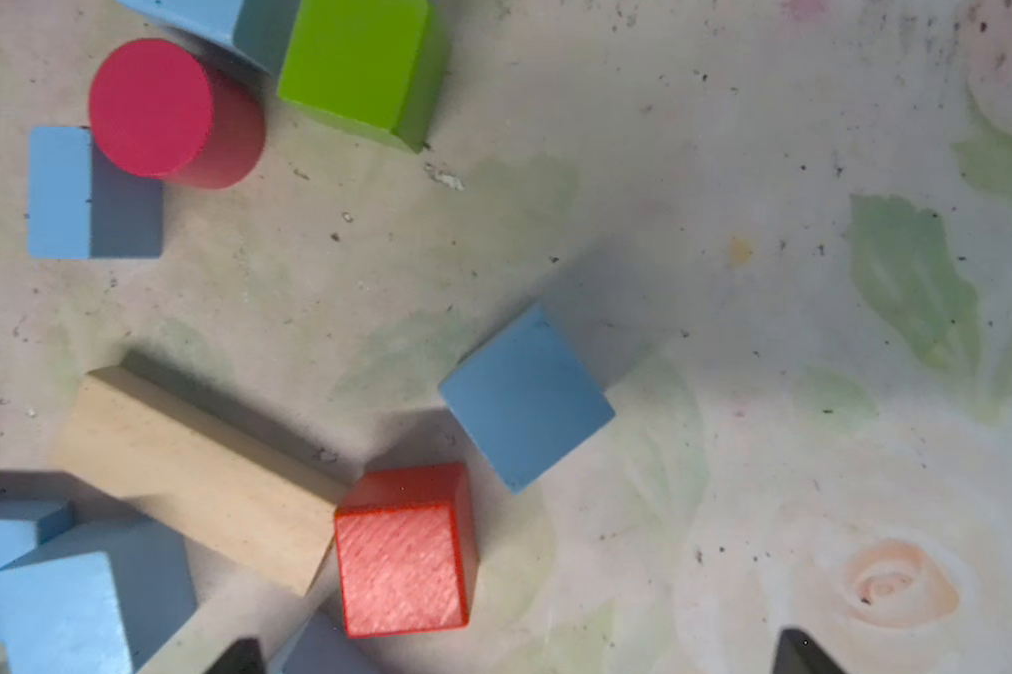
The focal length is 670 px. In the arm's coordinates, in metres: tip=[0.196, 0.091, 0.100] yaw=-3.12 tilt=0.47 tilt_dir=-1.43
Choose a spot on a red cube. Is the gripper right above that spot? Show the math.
Red cube: at (405, 519)
Going straight down, the gripper lands at: (529, 474)
Error right in the image ≈ -0.027 m
Error up in the image ≈ -0.002 m
Image right, in the arm's axes = (cos(yaw), sin(yaw)) = (cos(-3.12), sin(-3.12)) = (-1.000, -0.022)
Image up, in the arm's axes = (-sin(yaw), cos(yaw)) = (0.022, -1.000)
Move = error right × image right + error up × image up = -0.027 × (-1.000, -0.022) + (-0.002) × (0.022, -1.000) = (0.027, 0.003) m
New position = tip + move = (0.196, 0.091) + (0.027, 0.003) = (0.223, 0.094) m
Length of the move = √(0.027² + 0.003²) = 0.027 m
Lined up (within 0.02 m)? 0.027 ≥ 0.02, so no
